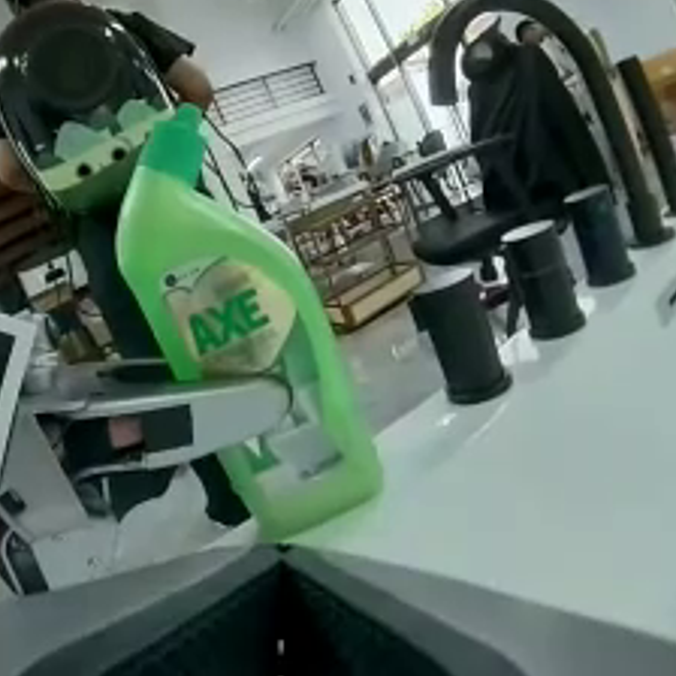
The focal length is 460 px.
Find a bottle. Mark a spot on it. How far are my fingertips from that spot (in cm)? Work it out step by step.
Where the fingertips would meet: pixel (252, 544), depth ≈ 10.7 cm
Bottle: pixel (230, 303), depth ≈ 22.3 cm
Forward = object depth − fingertip depth = 22.3 − 10.7 = 11.6 cm
Right of the fingertips ≈ -1.8 cm
Down from the fingertips ≈ -6.6 cm
Total distance = √(forward² + right² + down²) = √(11.6² + (-1.8)² + (-6.6)²) = 13.5 cm
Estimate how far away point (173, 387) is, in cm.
21.3
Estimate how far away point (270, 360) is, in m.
0.23
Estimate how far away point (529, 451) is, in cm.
25.2
